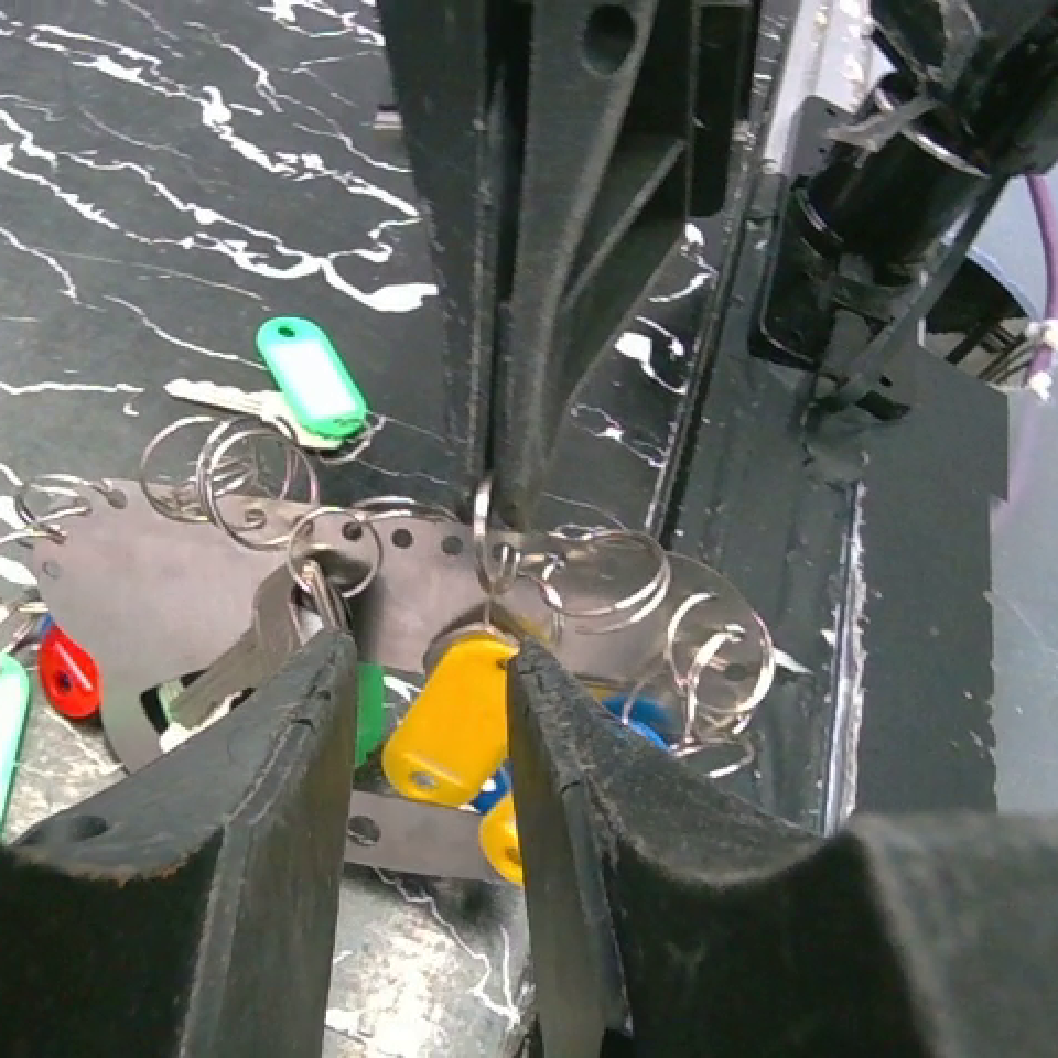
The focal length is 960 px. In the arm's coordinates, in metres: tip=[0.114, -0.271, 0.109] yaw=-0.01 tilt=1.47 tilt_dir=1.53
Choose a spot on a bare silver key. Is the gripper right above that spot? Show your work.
Bare silver key: pixel (250, 402)
Spot straight below the gripper: (312, 829)
Error right in the picture ≈ -0.029 m
Error up in the picture ≈ 0.124 m
Picture right, in the arm's axes = (cos(yaw), sin(yaw)) = (cos(-0.01), sin(-0.01)) = (1.000, -0.010)
Picture up, in the arm's axes = (-sin(yaw), cos(yaw)) = (0.010, 1.000)
Move = error right * picture right + error up * picture up = -0.029 * (1.000, -0.010) + 0.124 * (0.010, 1.000) = (-0.028, 0.124) m
New position = tip + move = (0.114, -0.271) + (-0.028, 0.124) = (0.086, -0.147) m
Length of the move = sqrt((-0.028)^2 + 0.124^2) = 0.127 m
Lined up (within 0.02 m)? 0.127 >= 0.02, so no
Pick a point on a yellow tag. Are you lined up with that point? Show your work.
Yellow tag: pixel (444, 750)
Spot straight below the gripper: (312, 829)
Error right in the picture ≈ 0.015 m
Error up in the picture ≈ 0.001 m
Picture right, in the arm's axes = (cos(yaw), sin(yaw)) = (cos(-0.01), sin(-0.01)) = (1.000, -0.010)
Picture up, in the arm's axes = (-sin(yaw), cos(yaw)) = (0.010, 1.000)
Move = error right * picture right + error up * picture up = 0.015 * (1.000, -0.010) + 0.001 * (0.010, 1.000) = (0.015, 0.001) m
New position = tip + move = (0.114, -0.271) + (0.015, 0.001) = (0.129, -0.270) m
Length of the move = sqrt(0.015^2 + 0.001^2) = 0.015 m
Lined up (within 0.02 m)? 0.015 < 0.02, so yes
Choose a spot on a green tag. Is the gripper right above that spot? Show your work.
Green tag: pixel (300, 358)
Spot straight below the gripper: (312, 829)
Error right in the picture ≈ -0.016 m
Error up in the picture ≈ 0.143 m
Picture right, in the arm's axes = (cos(yaw), sin(yaw)) = (cos(-0.01), sin(-0.01)) = (1.000, -0.010)
Picture up, in the arm's axes = (-sin(yaw), cos(yaw)) = (0.010, 1.000)
Move = error right * picture right + error up * picture up = -0.016 * (1.000, -0.010) + 0.143 * (0.010, 1.000) = (-0.015, 0.143) m
New position = tip + move = (0.114, -0.271) + (-0.015, 0.143) = (0.099, -0.128) m
Length of the move = sqrt((-0.015)^2 + 0.143^2) = 0.144 m
Lined up (within 0.02 m)? 0.144 >= 0.02, so no
